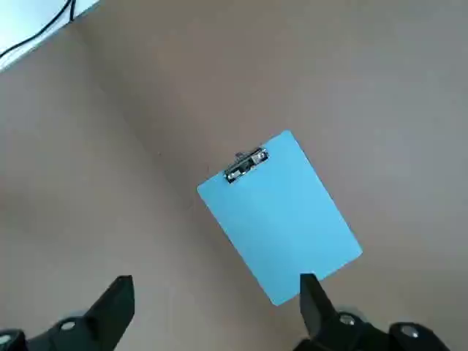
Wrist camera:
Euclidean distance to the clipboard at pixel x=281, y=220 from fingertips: 44.6 cm.
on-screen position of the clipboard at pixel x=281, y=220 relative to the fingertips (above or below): Above.
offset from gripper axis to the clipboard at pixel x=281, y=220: Right: 10.4 cm, then down: 8.6 cm.
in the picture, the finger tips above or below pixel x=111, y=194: Below.
